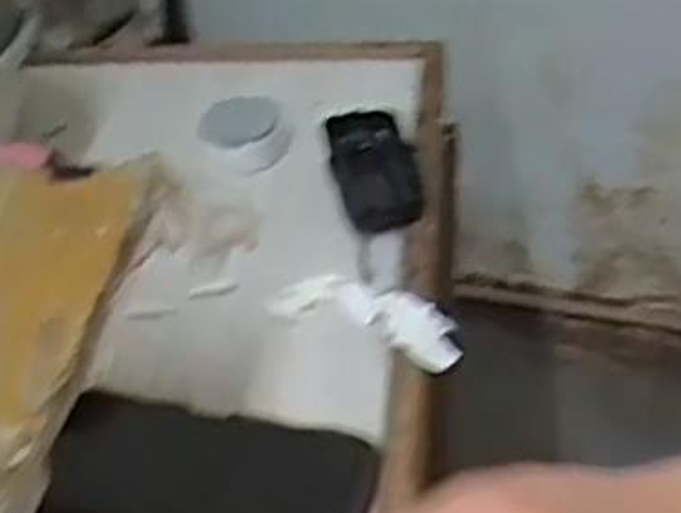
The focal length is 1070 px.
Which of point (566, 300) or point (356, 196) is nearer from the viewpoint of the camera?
point (356, 196)

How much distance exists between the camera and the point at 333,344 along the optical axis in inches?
23.01

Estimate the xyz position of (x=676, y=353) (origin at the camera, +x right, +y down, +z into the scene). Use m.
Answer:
(0.488, 0.141, 1.576)

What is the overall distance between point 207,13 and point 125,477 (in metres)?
1.053

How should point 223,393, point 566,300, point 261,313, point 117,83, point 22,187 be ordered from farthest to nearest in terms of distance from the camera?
point 566,300 → point 117,83 → point 261,313 → point 223,393 → point 22,187

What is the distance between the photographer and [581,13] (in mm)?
1131

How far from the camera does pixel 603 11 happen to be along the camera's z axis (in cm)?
110.6

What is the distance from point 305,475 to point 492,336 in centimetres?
102.7

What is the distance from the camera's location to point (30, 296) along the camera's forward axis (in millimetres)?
394

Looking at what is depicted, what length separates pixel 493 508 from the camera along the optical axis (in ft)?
0.932

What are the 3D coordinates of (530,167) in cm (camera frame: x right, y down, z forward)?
(27.1, -12.7, 155.3)

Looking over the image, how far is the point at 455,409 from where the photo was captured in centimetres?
165.7

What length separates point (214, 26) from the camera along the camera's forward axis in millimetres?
1599

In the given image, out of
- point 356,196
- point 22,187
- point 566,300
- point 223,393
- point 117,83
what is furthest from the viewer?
point 566,300

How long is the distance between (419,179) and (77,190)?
0.967 ft

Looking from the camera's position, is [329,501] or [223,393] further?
[329,501]

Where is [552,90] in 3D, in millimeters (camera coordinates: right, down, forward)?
(259, -203, 1340)

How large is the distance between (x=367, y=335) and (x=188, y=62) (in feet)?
1.310

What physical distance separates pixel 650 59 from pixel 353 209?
2.074 ft

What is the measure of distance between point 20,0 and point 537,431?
113.8 cm

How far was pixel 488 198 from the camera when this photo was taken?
5.454ft

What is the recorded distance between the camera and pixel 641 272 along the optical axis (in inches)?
62.13

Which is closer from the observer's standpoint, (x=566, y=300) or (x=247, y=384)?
(x=247, y=384)
